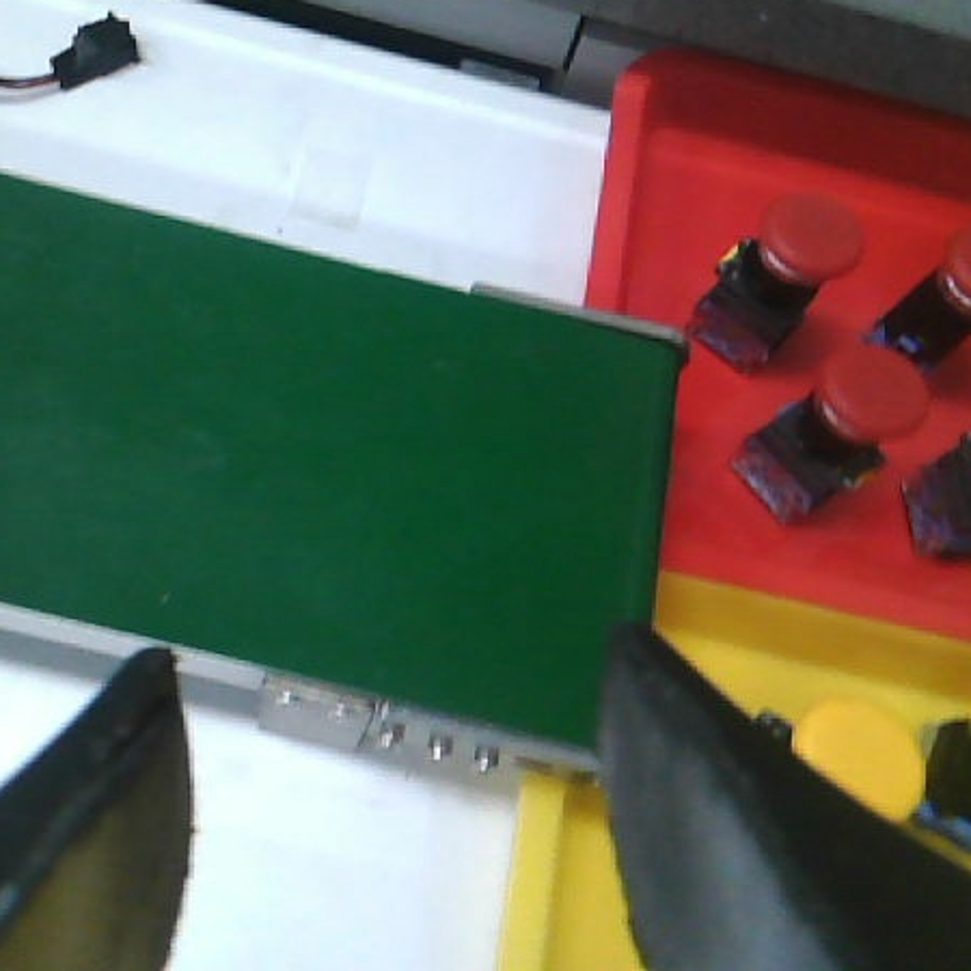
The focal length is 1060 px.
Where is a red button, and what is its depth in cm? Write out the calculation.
Location: (812, 236)
Endpoints: (760, 240), (862, 240)
Size in pixels = 862 - 760 = 102 px
Physical size ~ 3.6 cm
Depth = focal length * physical size / size in pixels = 1060 * 3.6 / 102 = 37.4 cm
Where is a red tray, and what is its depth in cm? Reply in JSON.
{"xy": [717, 134], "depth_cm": 49.8}
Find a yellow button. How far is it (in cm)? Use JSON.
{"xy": [855, 743], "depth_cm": 30.4}
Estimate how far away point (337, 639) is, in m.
0.310
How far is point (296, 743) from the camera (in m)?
0.363
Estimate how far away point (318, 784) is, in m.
0.358
